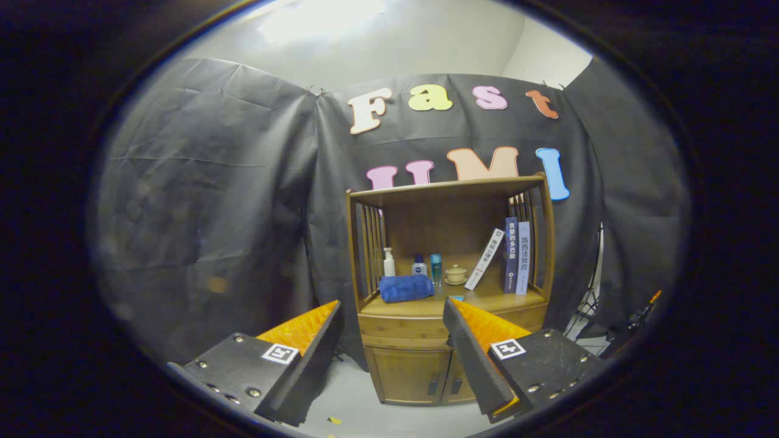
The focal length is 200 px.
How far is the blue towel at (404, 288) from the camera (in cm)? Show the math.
Actual size ≈ 17.3 cm
Opposite edges: (380, 290), (433, 287)
Apparent size = √((433 − 380)² + (290 − 287)²) = 53 px
Depth = focal length × actual size ÷ apparent size = 200 × 17.3 ÷ 53 = 65.3 cm
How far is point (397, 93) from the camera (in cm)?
98.4
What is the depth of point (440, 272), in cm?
75.8
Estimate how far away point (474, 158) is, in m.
0.844
